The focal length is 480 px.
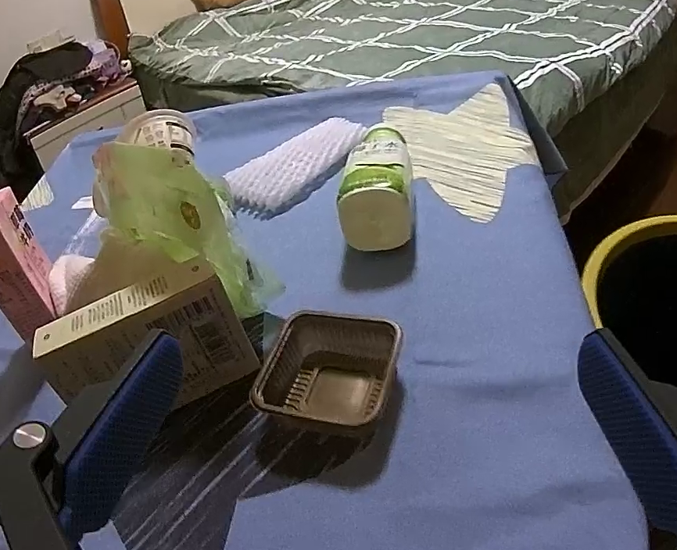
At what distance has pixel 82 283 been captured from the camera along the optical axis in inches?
11.60

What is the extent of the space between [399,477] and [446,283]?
14.2 cm

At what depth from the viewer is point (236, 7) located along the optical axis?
6.828 ft

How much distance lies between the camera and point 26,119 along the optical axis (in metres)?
1.75

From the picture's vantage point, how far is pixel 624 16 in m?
1.31

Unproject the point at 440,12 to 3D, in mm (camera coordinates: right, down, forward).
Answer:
(394, -1027, 1655)

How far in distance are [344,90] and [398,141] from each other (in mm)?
222

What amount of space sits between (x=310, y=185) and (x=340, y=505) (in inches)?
11.92

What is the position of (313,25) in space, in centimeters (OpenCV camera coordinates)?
(-11.8, -102.9, 180.6)

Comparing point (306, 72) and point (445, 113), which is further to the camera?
point (306, 72)

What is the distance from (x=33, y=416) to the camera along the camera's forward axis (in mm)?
287

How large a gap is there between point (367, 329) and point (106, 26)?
250.2 centimetres

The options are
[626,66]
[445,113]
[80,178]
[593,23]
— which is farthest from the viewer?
[593,23]

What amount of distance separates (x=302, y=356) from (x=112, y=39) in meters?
2.48

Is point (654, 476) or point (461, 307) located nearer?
point (654, 476)

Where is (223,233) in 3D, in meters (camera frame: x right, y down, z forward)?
(-0.062, -0.021, 0.251)

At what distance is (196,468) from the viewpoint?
0.25 m

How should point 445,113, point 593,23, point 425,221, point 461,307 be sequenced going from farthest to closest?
point 593,23 → point 445,113 → point 425,221 → point 461,307

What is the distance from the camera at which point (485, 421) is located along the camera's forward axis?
0.24m

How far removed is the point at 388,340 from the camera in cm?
26.3

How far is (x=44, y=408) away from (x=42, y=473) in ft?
0.94

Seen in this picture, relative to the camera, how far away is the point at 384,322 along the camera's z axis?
263mm

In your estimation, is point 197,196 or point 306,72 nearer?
point 197,196
